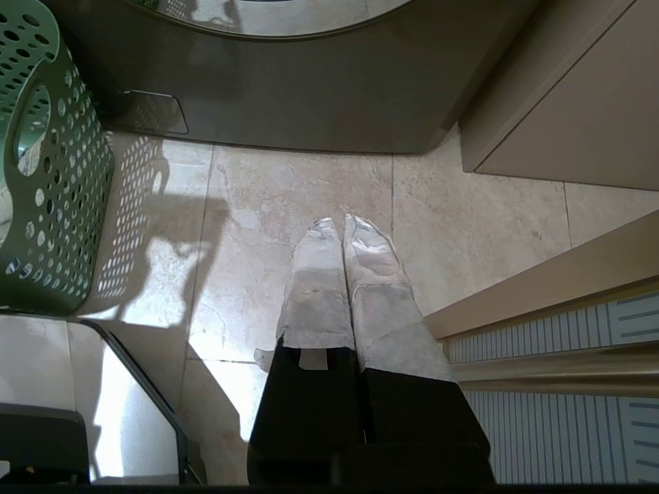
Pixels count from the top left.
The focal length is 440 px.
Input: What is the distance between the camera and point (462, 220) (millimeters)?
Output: 821 mm or so.
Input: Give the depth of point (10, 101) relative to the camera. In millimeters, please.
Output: I'd estimate 666 mm.
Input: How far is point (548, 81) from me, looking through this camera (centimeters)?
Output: I'd say 59.7 cm.
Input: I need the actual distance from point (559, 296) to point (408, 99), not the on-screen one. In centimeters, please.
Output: Just about 39.8 cm.
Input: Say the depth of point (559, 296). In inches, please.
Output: Its depth is about 14.8 in.
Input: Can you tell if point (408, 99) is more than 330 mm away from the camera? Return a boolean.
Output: True
